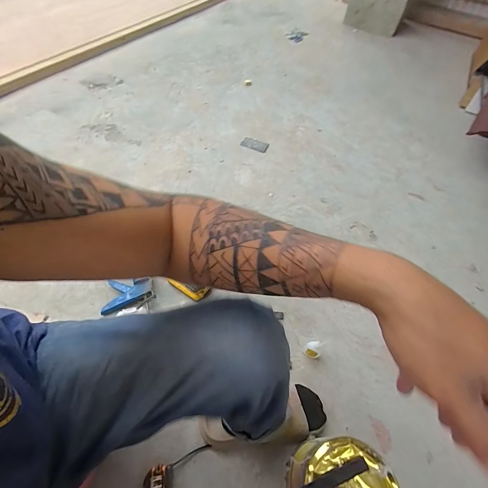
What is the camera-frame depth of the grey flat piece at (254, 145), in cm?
132.4
